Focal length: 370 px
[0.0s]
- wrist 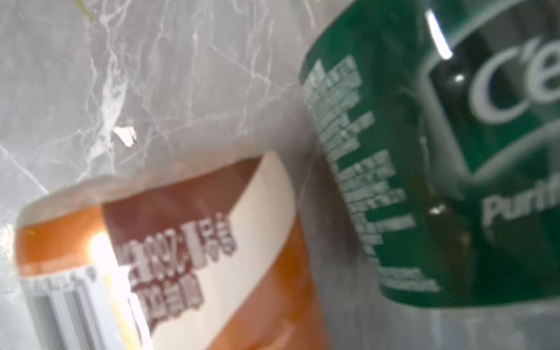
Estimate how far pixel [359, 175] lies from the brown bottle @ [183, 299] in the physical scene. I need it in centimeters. 4.4
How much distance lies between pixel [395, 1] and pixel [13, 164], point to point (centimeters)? 11.8
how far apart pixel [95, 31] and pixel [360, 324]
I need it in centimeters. 12.3
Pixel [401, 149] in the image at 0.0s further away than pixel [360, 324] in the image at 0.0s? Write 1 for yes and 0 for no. 0
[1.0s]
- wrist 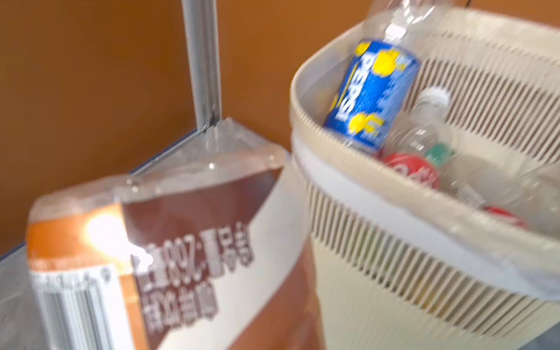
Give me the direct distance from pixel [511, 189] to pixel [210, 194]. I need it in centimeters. 43.8
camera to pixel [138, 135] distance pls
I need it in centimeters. 69.6
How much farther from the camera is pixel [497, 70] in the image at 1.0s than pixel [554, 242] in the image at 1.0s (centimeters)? 20.2
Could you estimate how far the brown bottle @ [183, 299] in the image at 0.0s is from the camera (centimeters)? 5.3
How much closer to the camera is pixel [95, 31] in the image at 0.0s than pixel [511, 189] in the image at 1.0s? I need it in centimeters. 30.1
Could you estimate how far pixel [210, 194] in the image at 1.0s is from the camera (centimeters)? 5.5
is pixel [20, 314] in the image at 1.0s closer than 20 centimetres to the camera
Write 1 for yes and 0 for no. 0
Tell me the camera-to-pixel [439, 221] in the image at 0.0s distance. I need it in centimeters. 6.9
